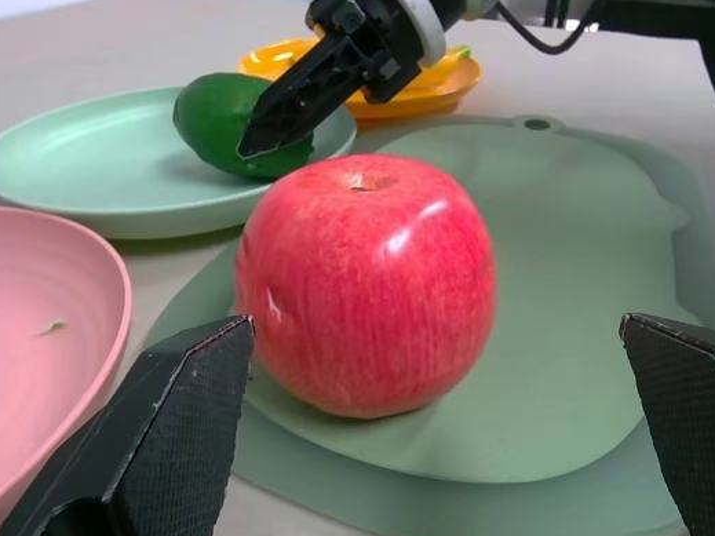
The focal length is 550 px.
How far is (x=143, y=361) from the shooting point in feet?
0.25

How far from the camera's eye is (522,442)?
6.12 inches

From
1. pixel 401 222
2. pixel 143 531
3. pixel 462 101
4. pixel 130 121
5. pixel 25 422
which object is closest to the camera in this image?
pixel 143 531

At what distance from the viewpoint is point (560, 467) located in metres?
0.15

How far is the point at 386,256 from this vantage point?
5.25 inches

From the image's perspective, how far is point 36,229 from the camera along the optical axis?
0.756 ft

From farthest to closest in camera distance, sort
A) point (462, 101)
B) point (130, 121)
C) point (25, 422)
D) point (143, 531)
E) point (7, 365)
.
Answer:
point (462, 101)
point (130, 121)
point (7, 365)
point (25, 422)
point (143, 531)

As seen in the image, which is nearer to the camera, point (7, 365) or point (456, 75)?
point (7, 365)

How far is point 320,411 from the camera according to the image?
0.17m

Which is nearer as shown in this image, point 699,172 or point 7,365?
point 7,365

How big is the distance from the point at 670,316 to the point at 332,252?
0.481 ft

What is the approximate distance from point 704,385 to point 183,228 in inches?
8.40

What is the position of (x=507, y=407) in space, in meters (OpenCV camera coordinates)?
(0.047, 0.044, 0.166)

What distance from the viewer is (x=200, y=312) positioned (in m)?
0.21

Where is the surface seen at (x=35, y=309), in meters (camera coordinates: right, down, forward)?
(-0.123, 0.016, 0.211)

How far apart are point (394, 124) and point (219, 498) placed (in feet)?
1.07

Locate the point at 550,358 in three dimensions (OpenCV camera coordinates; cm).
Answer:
(6.7, 3.2, 18.3)

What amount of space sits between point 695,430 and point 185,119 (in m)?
0.27

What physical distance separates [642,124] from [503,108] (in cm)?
10.1

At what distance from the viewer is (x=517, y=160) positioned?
32.3cm

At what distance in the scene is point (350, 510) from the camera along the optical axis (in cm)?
14.2

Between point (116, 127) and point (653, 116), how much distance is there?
0.38 m

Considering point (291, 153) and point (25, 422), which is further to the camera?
point (291, 153)
